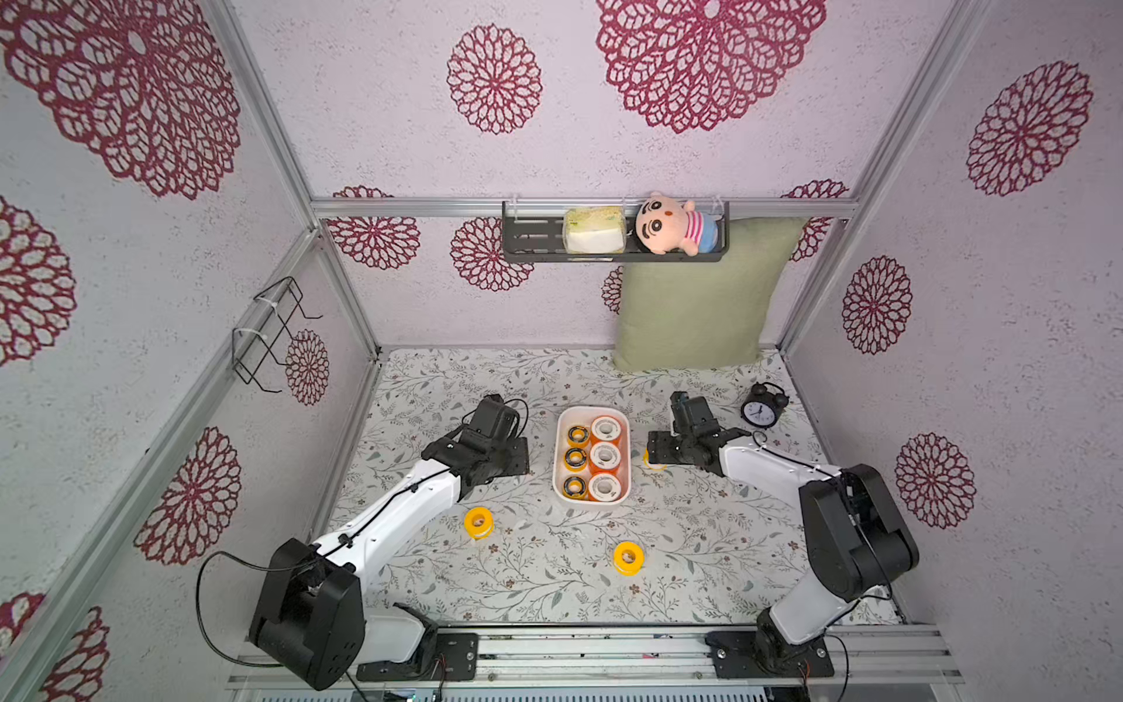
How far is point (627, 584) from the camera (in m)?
0.83
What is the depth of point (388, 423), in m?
1.08
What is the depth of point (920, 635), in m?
0.79
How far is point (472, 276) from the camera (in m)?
1.11
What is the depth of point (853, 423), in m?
1.00
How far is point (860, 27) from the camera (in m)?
0.74
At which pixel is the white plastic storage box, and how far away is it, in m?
(567, 417), 1.021 m
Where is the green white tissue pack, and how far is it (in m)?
(589, 230), 0.919 m
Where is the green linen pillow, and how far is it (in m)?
(671, 314), 1.035 m
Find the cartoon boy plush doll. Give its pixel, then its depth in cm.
(665, 225), 85.7 cm
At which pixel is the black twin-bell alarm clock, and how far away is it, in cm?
(765, 401), 102.5 cm
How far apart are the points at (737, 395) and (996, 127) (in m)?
0.66
